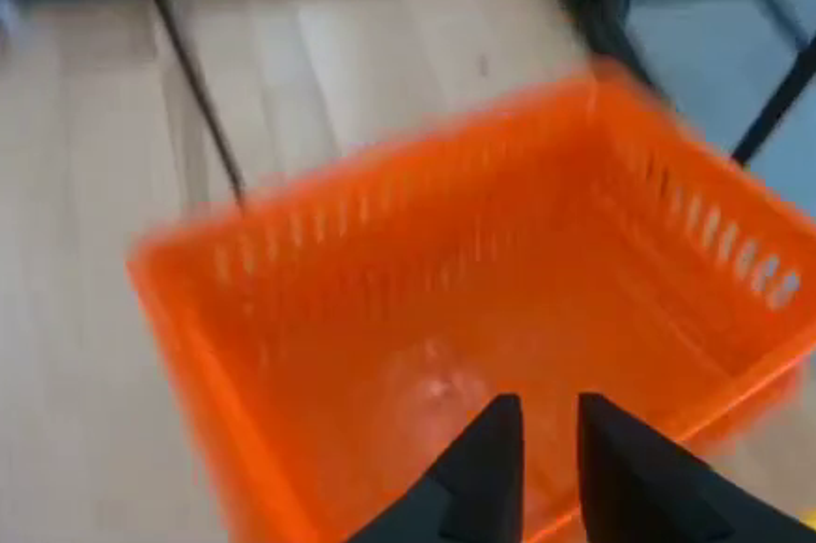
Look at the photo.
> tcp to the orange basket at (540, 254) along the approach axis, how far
0.162 m
